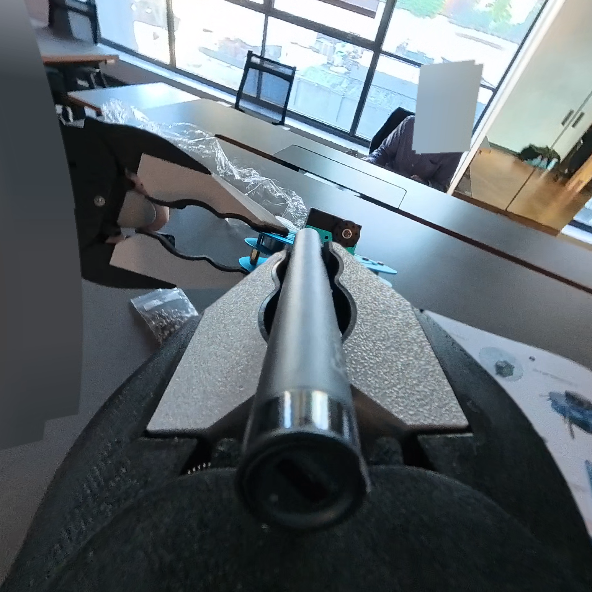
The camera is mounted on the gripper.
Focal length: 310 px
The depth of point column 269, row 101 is 2.44 m.
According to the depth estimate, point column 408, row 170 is 2.00 m from the camera.
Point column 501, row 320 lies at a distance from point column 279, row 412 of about 0.40 m.
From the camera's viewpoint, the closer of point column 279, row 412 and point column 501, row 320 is point column 279, row 412.
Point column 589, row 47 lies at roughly 1.82 m from the camera.
